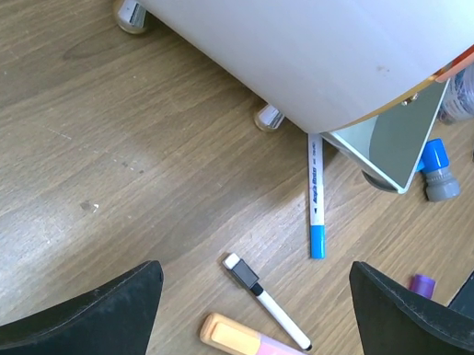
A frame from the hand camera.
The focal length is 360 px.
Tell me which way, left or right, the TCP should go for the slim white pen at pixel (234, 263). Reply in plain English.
left

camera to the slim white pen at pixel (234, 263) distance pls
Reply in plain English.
The camera is 285 mm from the slim white pen at pixel (234, 263).

